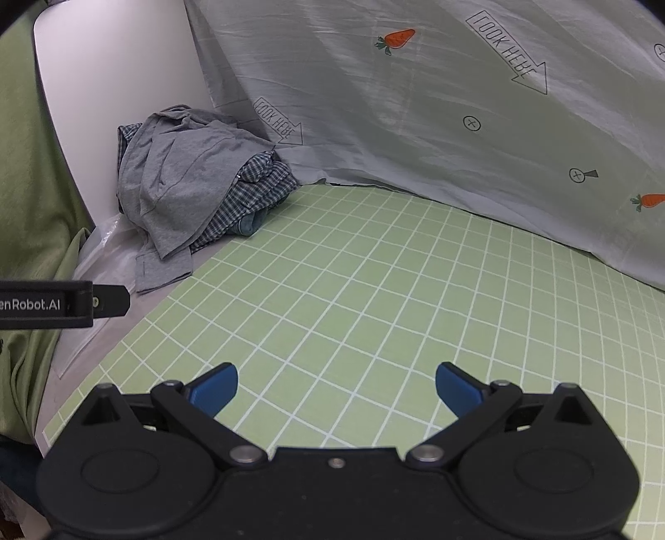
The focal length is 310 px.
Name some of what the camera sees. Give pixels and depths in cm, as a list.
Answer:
- crumpled grey garment (175,183): 41.0 cm
- mat (374,291): 36.7 cm
- blue checked garment (249,187): 45.7 cm

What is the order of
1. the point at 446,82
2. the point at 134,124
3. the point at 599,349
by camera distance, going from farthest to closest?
the point at 134,124 → the point at 446,82 → the point at 599,349

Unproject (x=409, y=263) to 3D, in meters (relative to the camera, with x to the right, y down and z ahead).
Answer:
(0.092, -0.032, 0.400)

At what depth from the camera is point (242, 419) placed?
254mm

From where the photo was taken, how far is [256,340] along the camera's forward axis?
1.052ft

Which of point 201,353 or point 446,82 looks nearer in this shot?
point 201,353

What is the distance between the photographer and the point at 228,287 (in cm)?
38.6

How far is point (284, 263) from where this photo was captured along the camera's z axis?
416mm

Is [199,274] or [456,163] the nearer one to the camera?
[199,274]

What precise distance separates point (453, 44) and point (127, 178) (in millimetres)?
560

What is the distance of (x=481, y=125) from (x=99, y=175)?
0.67m

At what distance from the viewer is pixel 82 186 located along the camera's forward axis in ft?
1.30

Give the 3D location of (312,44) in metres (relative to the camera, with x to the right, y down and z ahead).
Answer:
(-0.049, -0.438, 0.427)

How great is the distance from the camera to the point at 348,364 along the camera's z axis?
0.965 ft

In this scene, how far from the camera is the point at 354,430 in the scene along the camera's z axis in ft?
0.80

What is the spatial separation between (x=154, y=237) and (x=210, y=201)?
0.10m

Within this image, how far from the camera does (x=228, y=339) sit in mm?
323

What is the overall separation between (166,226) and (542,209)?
2.000 feet
